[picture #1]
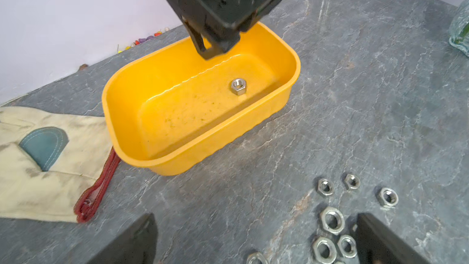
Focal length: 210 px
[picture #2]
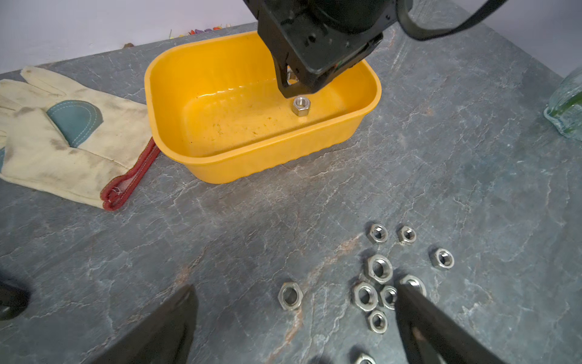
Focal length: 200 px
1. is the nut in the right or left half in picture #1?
right
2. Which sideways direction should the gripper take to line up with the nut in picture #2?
right
